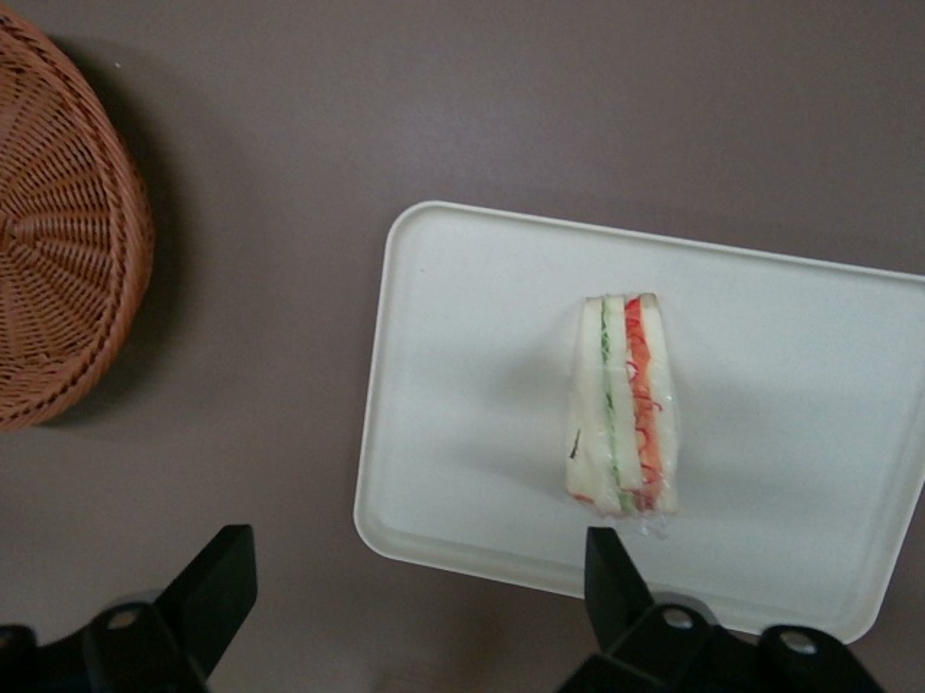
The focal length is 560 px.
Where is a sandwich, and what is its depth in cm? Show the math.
Pixel: (625, 404)
Edge pixels: (570, 404), (674, 404)
Apparent size = 674 - 570 = 104 px
Physical size ≈ 6.2 cm
Depth = focal length · physical size / apparent size = 560 · 6.2 / 104 = 33.4 cm
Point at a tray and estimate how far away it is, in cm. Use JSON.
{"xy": [463, 404], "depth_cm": 40.7}
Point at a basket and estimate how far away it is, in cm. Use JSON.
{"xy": [58, 244], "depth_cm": 40.8}
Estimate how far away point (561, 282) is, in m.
0.38
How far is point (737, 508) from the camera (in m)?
0.39
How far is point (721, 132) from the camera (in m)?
0.35
